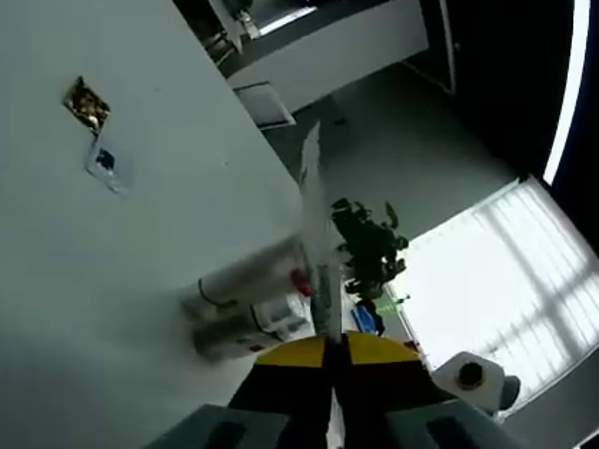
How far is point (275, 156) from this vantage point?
1.338 meters

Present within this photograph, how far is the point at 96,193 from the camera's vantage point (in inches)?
9.98

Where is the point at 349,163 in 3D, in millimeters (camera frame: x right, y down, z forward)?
(541, -658, 3200)

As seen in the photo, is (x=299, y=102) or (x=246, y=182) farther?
(x=299, y=102)

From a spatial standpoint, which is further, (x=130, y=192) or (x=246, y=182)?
(x=246, y=182)

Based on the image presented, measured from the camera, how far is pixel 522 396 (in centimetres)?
157.6

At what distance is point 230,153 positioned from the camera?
0.738 meters

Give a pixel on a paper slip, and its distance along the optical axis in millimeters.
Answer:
(109, 158), 291 millimeters

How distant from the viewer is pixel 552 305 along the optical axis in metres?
1.771

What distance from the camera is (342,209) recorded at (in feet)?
3.741

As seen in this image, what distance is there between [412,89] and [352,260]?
128.23 inches

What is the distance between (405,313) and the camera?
2362mm

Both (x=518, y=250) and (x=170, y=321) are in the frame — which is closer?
(x=170, y=321)

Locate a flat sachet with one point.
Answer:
(312,228)

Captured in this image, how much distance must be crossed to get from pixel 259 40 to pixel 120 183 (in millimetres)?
3110

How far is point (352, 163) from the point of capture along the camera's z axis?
3188 mm

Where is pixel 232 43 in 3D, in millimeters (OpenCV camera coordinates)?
(-576, -1432, 2076)

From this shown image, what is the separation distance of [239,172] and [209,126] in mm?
139

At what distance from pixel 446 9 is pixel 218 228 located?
120.51 inches

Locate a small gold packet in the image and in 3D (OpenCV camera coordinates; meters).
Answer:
(85,105), at (-0.256, -0.129, 0.267)
